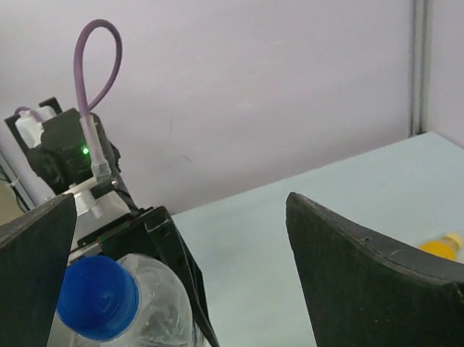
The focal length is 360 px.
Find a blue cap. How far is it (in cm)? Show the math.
Position in the image: (99, 296)
Endpoints: (90, 337), (108, 258)
Size in pixels = sqrt((108 - 90)**2 + (337 - 258)**2) = 81 px
Real size ~ 3.2 cm
Depth = focal length * real size / size in pixels = 360 * 3.2 / 81 = 14.2 cm
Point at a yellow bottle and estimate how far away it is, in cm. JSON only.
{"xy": [445, 247], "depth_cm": 58.7}
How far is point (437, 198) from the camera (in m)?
0.727
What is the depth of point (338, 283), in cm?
9.9
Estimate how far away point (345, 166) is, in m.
0.903
